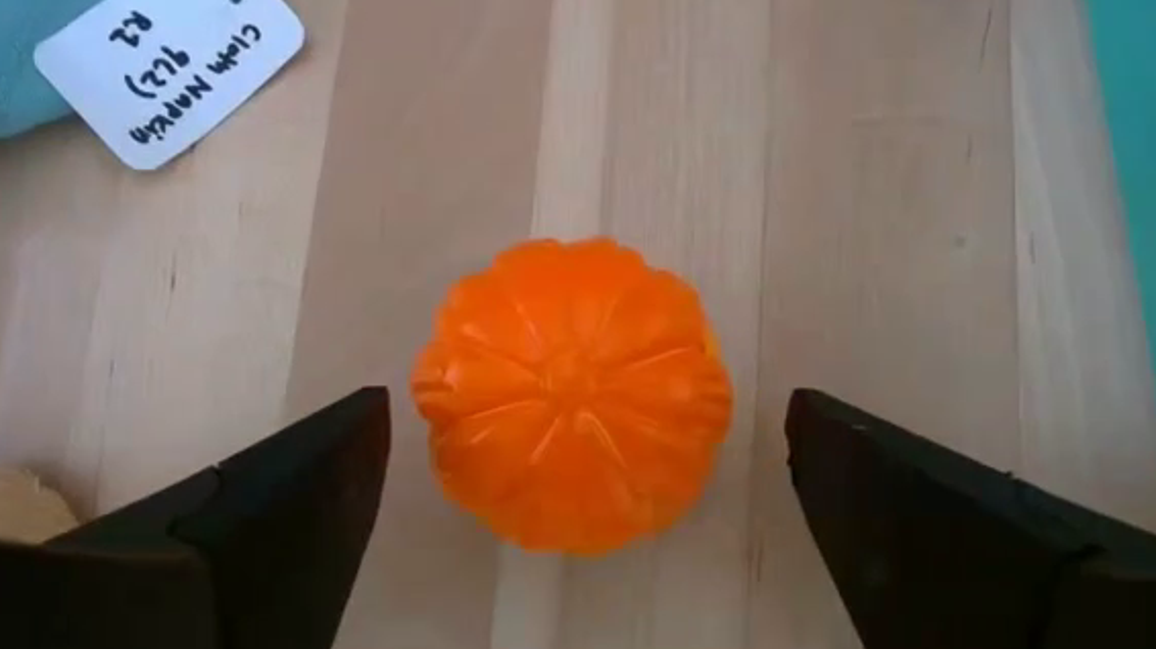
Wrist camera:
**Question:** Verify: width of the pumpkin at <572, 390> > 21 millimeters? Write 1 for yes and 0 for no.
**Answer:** 1

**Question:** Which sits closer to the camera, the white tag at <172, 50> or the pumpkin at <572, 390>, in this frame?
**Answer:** the pumpkin

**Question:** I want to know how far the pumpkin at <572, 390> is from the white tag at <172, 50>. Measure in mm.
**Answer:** 120 millimeters

